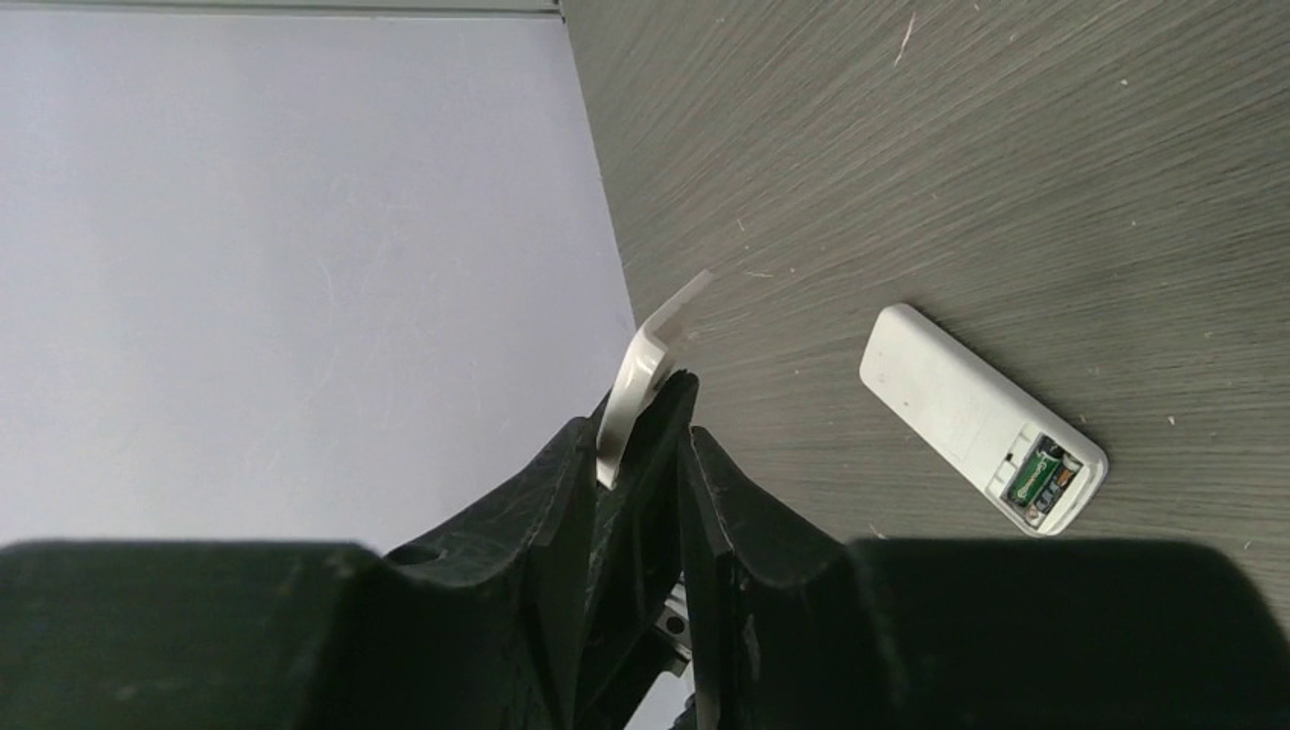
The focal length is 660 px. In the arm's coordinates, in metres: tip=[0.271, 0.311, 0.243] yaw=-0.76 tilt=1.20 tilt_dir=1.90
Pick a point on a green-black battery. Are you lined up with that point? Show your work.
Green-black battery: pixel (1041, 464)
Going straight down, the gripper lands at: (1224, 310)
Error right in the image ≈ -0.038 m
Error up in the image ≈ -0.085 m
Image right, in the arm's axes = (cos(yaw), sin(yaw)) = (cos(-0.76), sin(-0.76)) = (0.725, -0.689)
Image up, in the arm's axes = (-sin(yaw), cos(yaw)) = (0.689, 0.725)
Move = error right * image right + error up * image up = -0.038 * (0.725, -0.689) + (-0.085) * (0.689, 0.725) = (-0.086, -0.035) m
New position = tip + move = (0.271, 0.311) + (-0.086, -0.035) = (0.185, 0.276) m
Length of the move = sqrt((-0.086)^2 + (-0.035)^2) = 0.093 m
Lined up (within 0.02 m)? 0.093 >= 0.02, so no
